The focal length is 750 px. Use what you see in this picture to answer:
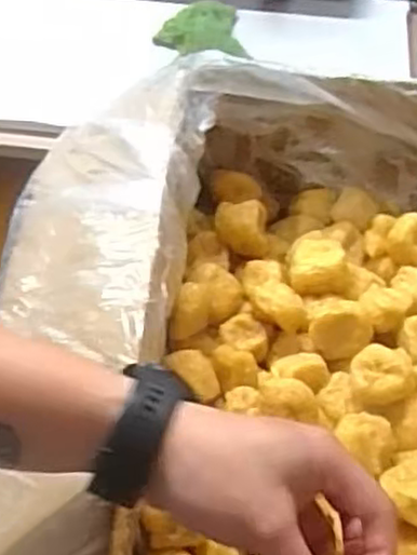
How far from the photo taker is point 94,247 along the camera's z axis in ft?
1.676

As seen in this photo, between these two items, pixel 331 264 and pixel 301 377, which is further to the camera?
pixel 331 264

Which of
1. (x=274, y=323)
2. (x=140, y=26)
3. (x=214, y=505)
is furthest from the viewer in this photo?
(x=140, y=26)

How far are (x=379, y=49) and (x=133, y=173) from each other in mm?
514

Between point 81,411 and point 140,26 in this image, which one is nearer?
point 81,411

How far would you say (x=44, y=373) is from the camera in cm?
34.4

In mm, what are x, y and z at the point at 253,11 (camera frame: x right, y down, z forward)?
(56, -328, 925)

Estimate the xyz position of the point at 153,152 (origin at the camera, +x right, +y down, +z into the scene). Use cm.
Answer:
(-3.9, -9.1, 55.0)

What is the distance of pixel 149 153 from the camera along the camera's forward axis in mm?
549

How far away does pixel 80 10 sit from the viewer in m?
0.972

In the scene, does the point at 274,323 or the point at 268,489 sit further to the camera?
the point at 274,323

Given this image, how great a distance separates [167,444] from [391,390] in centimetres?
24.1

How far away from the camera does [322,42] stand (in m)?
0.939

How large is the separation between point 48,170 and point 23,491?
0.995 feet

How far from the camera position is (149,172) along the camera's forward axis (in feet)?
1.786

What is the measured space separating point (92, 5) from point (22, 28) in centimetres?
9.9

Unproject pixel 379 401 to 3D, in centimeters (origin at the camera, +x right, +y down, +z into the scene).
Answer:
(12.2, 8.8, 52.9)

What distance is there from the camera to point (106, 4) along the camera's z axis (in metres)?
0.965

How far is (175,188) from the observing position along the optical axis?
55.6cm

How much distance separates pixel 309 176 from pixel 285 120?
0.275 feet

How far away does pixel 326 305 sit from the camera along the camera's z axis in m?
0.588

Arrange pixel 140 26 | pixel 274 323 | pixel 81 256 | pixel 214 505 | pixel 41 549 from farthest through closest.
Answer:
pixel 140 26 > pixel 274 323 > pixel 81 256 > pixel 41 549 > pixel 214 505

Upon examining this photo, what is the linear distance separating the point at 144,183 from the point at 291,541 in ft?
0.969
